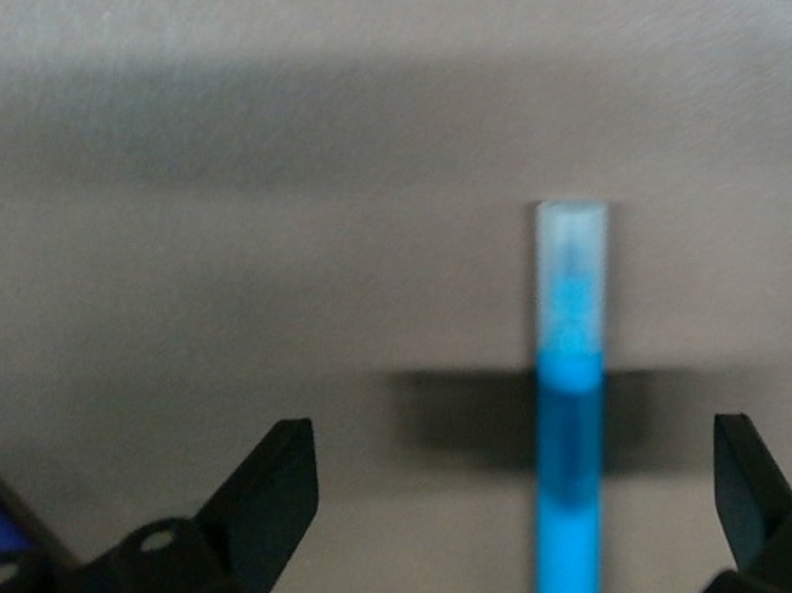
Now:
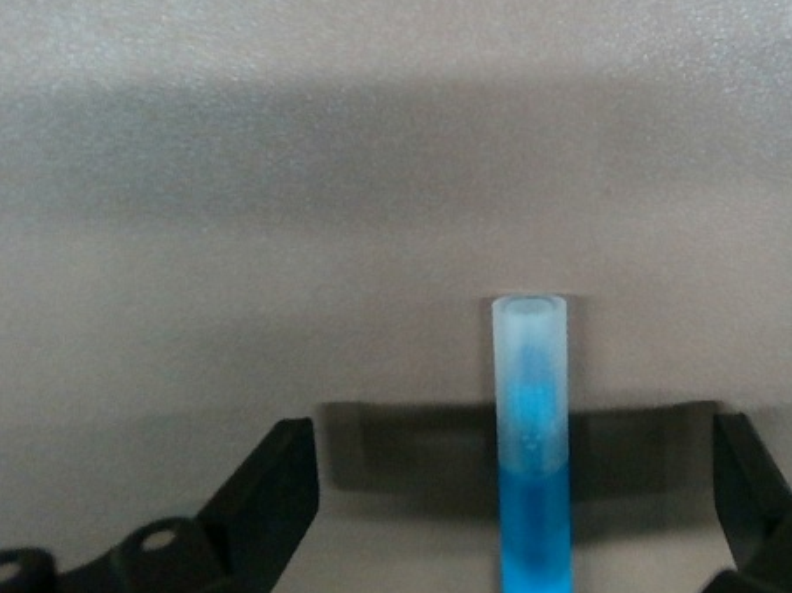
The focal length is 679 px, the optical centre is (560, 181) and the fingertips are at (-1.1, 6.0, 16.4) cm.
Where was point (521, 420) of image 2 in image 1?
[562, 316]
